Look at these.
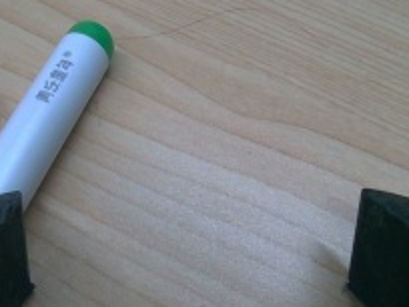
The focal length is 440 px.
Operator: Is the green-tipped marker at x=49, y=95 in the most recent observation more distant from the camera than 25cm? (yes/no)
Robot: no
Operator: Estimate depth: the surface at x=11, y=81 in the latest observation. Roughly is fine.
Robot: 13cm
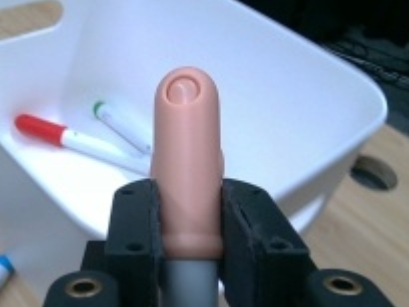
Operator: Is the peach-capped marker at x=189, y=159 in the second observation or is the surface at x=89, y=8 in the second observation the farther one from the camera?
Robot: the surface at x=89, y=8 in the second observation
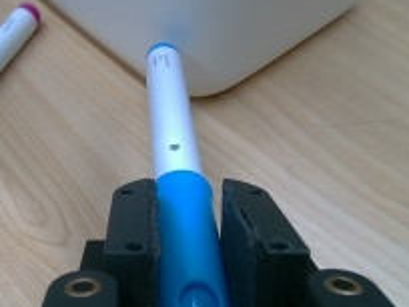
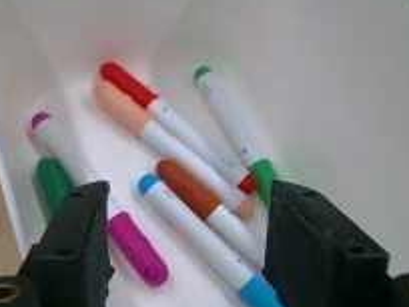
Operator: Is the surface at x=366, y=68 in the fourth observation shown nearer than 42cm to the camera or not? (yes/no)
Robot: yes
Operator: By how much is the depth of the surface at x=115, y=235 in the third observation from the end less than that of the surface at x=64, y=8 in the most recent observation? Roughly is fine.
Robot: 18cm
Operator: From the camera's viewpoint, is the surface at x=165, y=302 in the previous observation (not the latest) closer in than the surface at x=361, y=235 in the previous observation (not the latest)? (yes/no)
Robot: yes
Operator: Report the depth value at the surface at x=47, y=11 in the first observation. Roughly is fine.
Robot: 15cm
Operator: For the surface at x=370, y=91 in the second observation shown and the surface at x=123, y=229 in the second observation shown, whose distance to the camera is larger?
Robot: the surface at x=370, y=91 in the second observation shown
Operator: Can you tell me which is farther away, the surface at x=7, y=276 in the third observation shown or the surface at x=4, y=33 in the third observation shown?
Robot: the surface at x=4, y=33 in the third observation shown
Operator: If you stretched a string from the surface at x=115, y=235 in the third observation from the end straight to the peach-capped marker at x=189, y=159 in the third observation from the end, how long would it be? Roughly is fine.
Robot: 3cm
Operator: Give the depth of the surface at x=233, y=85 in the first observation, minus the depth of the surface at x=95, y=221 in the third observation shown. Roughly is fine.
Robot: -5cm
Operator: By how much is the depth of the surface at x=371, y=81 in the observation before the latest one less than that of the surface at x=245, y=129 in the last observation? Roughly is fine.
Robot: 5cm
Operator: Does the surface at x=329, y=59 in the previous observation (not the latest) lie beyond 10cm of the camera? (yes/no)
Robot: yes
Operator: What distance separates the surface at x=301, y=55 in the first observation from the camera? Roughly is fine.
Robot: 15cm
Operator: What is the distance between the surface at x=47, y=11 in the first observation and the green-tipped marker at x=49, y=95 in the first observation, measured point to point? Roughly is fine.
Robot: 5cm
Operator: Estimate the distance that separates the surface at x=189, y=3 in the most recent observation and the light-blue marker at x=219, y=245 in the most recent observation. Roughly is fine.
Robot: 16cm
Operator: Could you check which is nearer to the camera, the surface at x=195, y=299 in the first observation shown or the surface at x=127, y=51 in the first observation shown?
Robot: the surface at x=195, y=299 in the first observation shown
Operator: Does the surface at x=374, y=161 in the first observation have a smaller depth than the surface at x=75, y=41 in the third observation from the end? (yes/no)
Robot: yes
